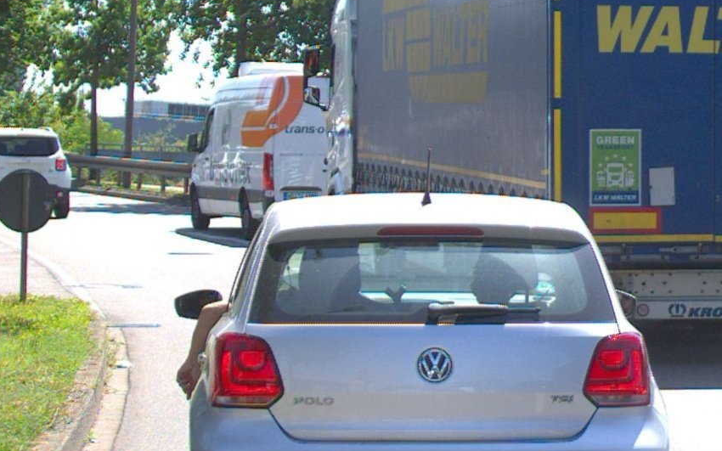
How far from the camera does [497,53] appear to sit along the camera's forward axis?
2567 centimetres

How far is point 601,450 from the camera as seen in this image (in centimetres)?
953

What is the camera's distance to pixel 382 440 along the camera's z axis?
9514 mm

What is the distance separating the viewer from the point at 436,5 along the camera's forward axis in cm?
3022

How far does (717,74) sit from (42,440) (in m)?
9.03

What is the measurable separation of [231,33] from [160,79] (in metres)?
5.44

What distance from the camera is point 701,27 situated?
22.0 meters

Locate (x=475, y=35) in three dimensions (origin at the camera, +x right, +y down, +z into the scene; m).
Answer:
(1.07, -1.77, 27.28)

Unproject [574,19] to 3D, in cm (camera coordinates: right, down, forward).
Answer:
(161, -154, 2194)

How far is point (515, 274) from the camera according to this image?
10267 mm

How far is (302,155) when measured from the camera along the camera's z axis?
44.9m

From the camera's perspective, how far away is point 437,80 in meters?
30.5

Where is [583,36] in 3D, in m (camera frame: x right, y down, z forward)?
(1.68, -1.42, 21.92)

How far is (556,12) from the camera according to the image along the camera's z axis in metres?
22.8
